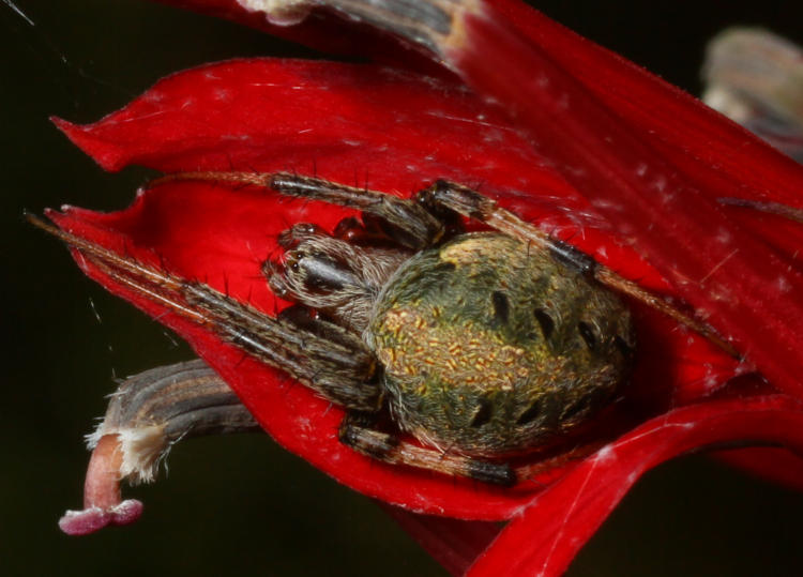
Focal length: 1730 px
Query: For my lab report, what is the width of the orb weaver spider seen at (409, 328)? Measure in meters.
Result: 0.006 meters
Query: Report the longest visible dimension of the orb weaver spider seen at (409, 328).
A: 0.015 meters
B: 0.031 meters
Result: A
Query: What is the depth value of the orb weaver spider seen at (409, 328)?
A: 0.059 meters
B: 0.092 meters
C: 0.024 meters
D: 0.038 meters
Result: D
